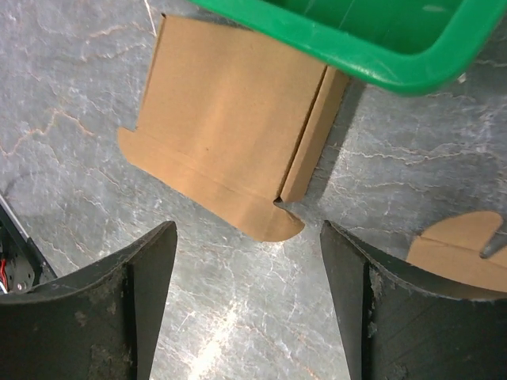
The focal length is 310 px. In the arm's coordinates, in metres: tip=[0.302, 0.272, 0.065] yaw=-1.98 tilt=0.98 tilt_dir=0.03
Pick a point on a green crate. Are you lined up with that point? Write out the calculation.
Green crate: at (407, 47)
Where the gripper would land, going straight down: (270, 222)
Gap right in the picture ≈ 0.065 m
Gap up in the picture ≈ 0.088 m
Picture right, in the arm's axes = (cos(yaw), sin(yaw)) = (cos(-1.98), sin(-1.98)) = (-0.398, -0.917)
Picture up, in the arm's axes = (-sin(yaw), cos(yaw)) = (0.917, -0.398)
Move = gap right × picture right + gap up × picture up = 0.065 × (-0.398, -0.917) + 0.088 × (0.917, -0.398) = (0.055, -0.095) m
Target = tip + move = (0.302, 0.272) + (0.055, -0.095) = (0.357, 0.177) m
Length of the move = √(0.055² + (-0.095)²) = 0.110 m
Lined up (within 0.02 m)? 0.110 ≥ 0.02, so no
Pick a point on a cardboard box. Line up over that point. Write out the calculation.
Cardboard box: at (240, 107)
Where the gripper would land, going straight down: (270, 222)
Gap right in the picture ≈ -0.019 m
Gap up in the picture ≈ 0.065 m
Picture right, in the arm's axes = (cos(yaw), sin(yaw)) = (cos(-1.98), sin(-1.98)) = (-0.398, -0.917)
Picture up, in the arm's axes = (-sin(yaw), cos(yaw)) = (0.917, -0.398)
Move = gap right × picture right + gap up × picture up = -0.019 × (-0.398, -0.917) + 0.065 × (0.917, -0.398) = (0.067, -0.008) m
Target = tip + move = (0.302, 0.272) + (0.067, -0.008) = (0.369, 0.264) m
Length of the move = √(0.067² + (-0.008)²) = 0.067 m
Lined up to begin with (within 0.02 m)? 0.067 ≥ 0.02, so no
